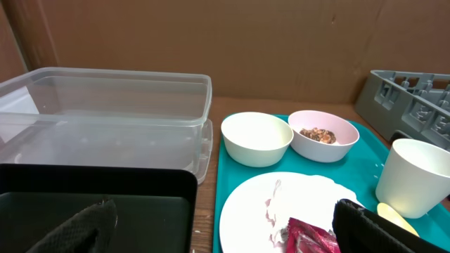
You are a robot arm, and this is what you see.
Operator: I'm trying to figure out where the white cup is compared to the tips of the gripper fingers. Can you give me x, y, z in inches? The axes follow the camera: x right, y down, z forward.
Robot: (8.8, 1.5, 6.8)
